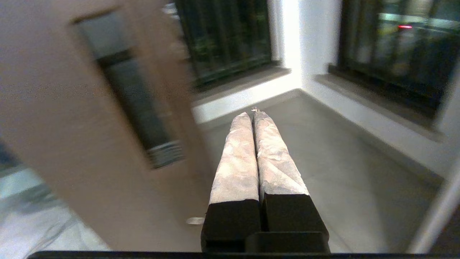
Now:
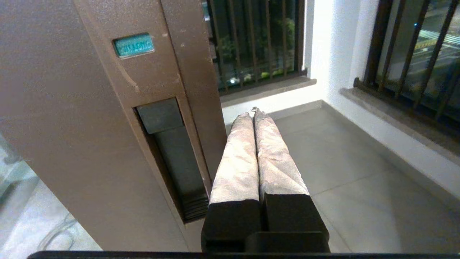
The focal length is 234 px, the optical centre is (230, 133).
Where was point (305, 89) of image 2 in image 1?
[281, 78]
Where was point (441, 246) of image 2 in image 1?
[418, 218]
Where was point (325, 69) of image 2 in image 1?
[298, 58]
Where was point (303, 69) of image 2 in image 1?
[277, 59]
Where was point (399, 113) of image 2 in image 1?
[372, 94]
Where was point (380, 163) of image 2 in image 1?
[358, 145]
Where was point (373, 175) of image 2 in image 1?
[352, 157]
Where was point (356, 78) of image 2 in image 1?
[329, 64]
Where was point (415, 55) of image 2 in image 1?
[380, 37]
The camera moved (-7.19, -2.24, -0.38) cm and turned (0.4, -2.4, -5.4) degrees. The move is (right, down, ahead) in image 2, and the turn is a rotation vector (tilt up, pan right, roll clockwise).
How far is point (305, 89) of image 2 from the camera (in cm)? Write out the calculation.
Same point in image 1: (281, 78)
Lens distortion: small
Corrected for the turn = (281, 78) rotated by (-0.4, 2.4, 5.4) degrees = (296, 85)
Shift in x = 296 - 305 = -9 px, too small to triangulate
Estimated depth ~ 187.7 cm
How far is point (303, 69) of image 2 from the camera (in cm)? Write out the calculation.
Same point in image 1: (277, 59)
Lens distortion: small
Corrected for the turn = (277, 59) rotated by (-0.4, 2.4, 5.4) degrees = (294, 65)
Shift in x = 294 - 303 = -9 px, too small to triangulate
Estimated depth ~ 191.6 cm
